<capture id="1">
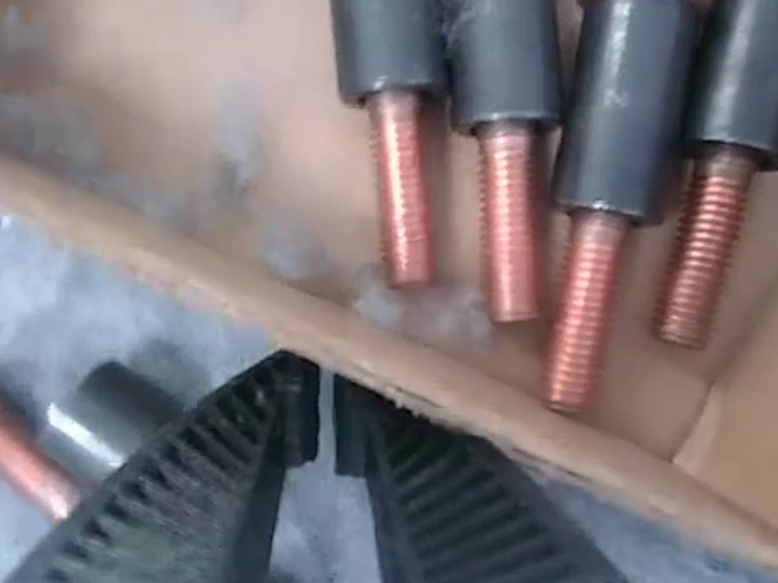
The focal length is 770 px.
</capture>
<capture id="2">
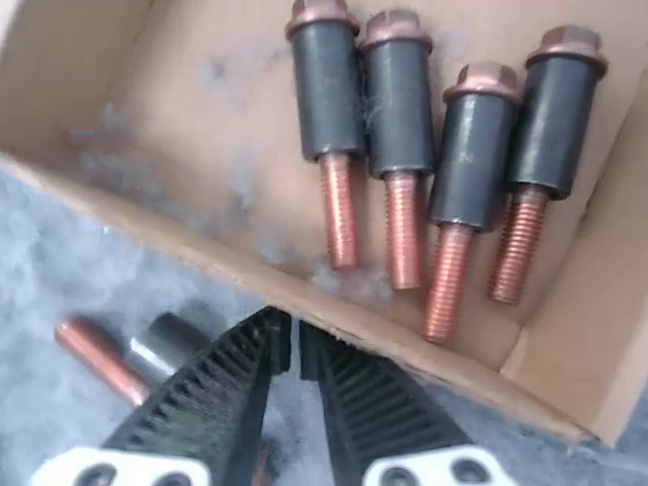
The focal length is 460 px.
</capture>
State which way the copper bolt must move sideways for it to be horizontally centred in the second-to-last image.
Left
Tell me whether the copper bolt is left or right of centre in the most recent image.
Right
